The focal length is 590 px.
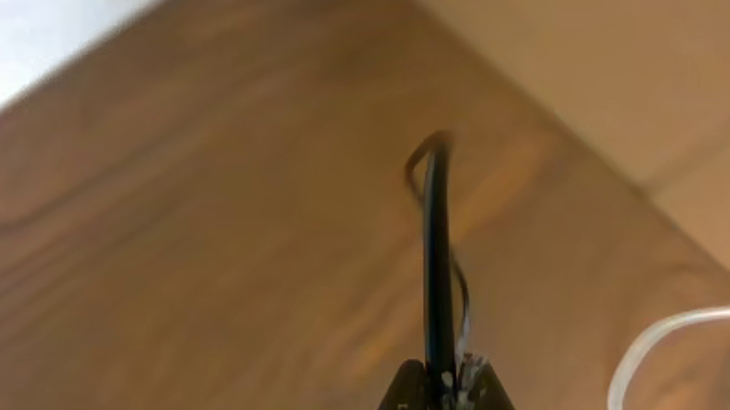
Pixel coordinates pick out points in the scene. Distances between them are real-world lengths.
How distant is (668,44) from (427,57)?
214mm

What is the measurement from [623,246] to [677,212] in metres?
0.051

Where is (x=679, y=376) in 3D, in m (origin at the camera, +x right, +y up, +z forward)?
(0.235, -0.129, 0.417)

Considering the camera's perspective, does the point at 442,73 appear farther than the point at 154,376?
Yes

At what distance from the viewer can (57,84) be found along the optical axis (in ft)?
1.696

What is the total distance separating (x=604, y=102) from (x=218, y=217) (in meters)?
0.309

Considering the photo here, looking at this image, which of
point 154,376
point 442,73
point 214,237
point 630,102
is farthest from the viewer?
point 442,73

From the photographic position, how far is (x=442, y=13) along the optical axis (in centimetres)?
51.4

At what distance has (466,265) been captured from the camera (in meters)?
0.452

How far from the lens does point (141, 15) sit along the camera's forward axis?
53.5cm

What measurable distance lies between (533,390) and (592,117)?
21.5cm

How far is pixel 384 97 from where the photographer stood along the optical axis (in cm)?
50.2

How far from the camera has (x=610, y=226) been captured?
1.497 feet

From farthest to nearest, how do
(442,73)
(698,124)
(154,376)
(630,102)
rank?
(442,73) → (154,376) → (630,102) → (698,124)

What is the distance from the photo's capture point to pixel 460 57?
1.676ft

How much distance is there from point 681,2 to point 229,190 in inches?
13.59

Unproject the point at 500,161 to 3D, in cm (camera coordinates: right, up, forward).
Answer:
(11.3, 3.6, 47.8)

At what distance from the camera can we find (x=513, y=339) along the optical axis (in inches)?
17.04

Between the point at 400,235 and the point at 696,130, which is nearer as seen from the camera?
the point at 696,130

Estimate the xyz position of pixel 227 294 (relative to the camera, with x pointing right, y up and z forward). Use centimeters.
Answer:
(-10.0, -6.7, 45.5)

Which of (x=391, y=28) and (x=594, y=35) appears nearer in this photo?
(x=594, y=35)

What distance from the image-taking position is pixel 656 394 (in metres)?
0.414

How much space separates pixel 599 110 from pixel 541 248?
117 mm
